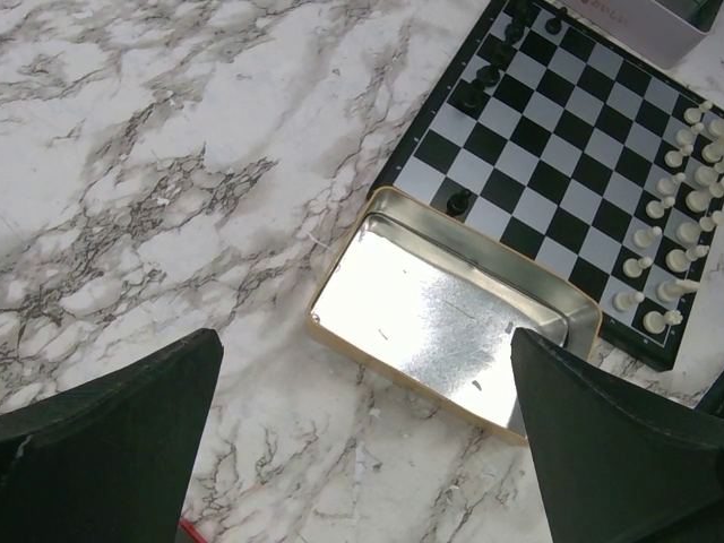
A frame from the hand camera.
How big is the gap between the gripper tips and the tin seen at (436, 318) (centimeters)? Answer: 23.5
